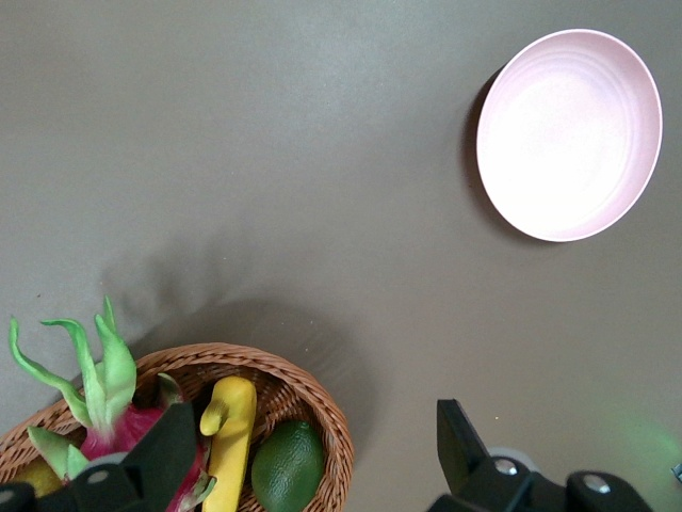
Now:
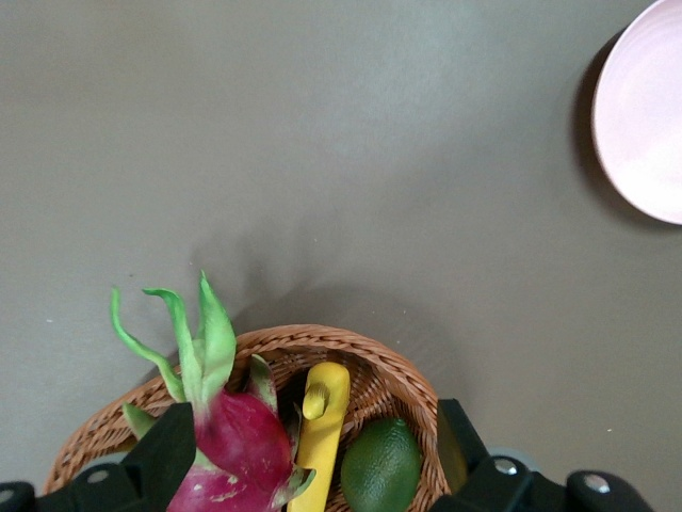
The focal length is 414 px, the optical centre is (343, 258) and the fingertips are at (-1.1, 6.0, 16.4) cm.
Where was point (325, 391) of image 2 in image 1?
[223, 408]
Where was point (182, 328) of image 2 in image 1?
[84, 354]
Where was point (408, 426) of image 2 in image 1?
[313, 427]
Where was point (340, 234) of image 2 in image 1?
[248, 252]
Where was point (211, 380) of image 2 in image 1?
[114, 402]
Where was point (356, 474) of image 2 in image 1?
[263, 474]
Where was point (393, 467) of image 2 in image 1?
[295, 467]
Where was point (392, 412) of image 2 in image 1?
[302, 413]
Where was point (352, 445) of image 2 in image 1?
[261, 447]
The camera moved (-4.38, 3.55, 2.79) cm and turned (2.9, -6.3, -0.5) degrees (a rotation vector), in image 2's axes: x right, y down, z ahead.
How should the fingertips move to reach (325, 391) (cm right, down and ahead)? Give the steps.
Match in image 1: (223, 408)
Lens distortion: small
With the camera's turn undone = (223, 408) rotated by (-2.9, 6.3, 0.5) degrees = (268, 427)
Shift in x = 268 - 325 = -57 px
Pixels from centre = 268 - 343 = -75 px
Depth = (focal length * move right - pixels from centre * move ahead) / shift = (414 * (-4.38) - (-75) * 2.79) / (-57) = (-1813.32 - (-209.25)) / (-57) = -1604.07 / (-57) = 28.1 cm
Right of the camera = (x - centre x) * depth / focal length = (325 - 343) * 28.1 / 414 = -1.2 cm
Down from the camera = (y - centre y) * depth / focal length = (391 - 258) * 28.1 / 414 = 9.0 cm
From the fingertips = (right, down, depth) - fingertips = (-1.2, 9.0, 28.1) - (-1.1, 6.0, 16.4) = (-0.1, 3.0, 11.7) cm
Is that point where the fingertips would close? no
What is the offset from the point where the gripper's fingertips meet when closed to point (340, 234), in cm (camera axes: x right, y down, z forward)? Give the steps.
Match in image 1: (248, 252)
Lens distortion: small
With the camera's turn undone = (248, 252) rotated by (-2.9, 6.3, 0.5) degrees = (295, 272)
Shift in x = 295 - 340 = -45 px
Pixels from centre = 295 - 343 = -48 px
Depth = (focal length * move right - pixels from centre * move ahead) / shift = (414 * (-4.38) - (-48) * 2.79) / (-45) = (-1813.32 - (-133.92)) / (-45) = -1679.4 / (-45) = 37.3 cm
Right of the camera = (x - centre x) * depth / focal length = (340 - 343) * 37.3 / 414 = -0.3 cm
Down from the camera = (y - centre y) * depth / focal length = (234 - 258) * 37.3 / 414 = -2.2 cm
From the fingertips = (right, down, depth) - fingertips = (-0.3, -2.2, 37.3) - (-1.1, 6.0, 16.4) = (0.8, -8.2, 20.9) cm
Is that point where the fingertips would close? no
